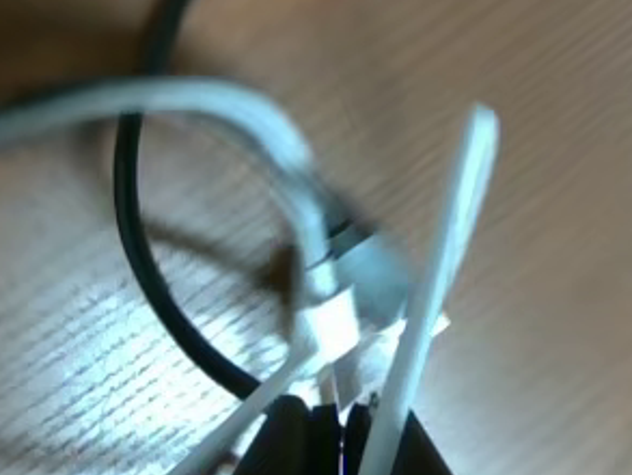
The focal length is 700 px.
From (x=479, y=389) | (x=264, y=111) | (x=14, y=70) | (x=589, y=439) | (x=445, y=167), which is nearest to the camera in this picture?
(x=14, y=70)

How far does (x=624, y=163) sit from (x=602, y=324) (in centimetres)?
5.2

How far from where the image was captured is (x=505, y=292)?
7.89 inches

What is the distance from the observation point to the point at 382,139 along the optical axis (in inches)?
6.78

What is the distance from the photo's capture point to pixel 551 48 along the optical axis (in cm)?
18.5

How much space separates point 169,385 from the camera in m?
0.167

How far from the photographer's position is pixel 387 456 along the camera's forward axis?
3.06 inches

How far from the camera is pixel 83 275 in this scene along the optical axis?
152mm

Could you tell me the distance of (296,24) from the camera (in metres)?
0.156

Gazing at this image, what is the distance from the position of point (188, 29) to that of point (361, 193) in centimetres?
5.7

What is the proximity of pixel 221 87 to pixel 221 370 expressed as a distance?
0.215 ft

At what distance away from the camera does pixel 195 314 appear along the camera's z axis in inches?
6.48

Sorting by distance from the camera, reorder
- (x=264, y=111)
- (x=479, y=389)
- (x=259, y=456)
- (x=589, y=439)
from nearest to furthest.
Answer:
1. (x=259, y=456)
2. (x=264, y=111)
3. (x=479, y=389)
4. (x=589, y=439)

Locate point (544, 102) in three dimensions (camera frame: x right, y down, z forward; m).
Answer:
(0.063, -0.037, 0.189)

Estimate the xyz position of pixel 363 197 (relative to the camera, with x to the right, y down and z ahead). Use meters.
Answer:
(0.012, -0.010, 0.174)

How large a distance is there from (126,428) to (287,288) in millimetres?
49

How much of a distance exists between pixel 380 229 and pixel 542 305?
0.063 metres

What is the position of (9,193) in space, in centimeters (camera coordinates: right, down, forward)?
(-6.1, -0.9, 14.2)

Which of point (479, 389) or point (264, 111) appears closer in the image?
point (264, 111)

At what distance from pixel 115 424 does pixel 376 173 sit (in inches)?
3.33

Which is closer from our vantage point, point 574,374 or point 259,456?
point 259,456

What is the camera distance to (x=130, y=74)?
0.145m

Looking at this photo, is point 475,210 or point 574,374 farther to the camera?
point 574,374
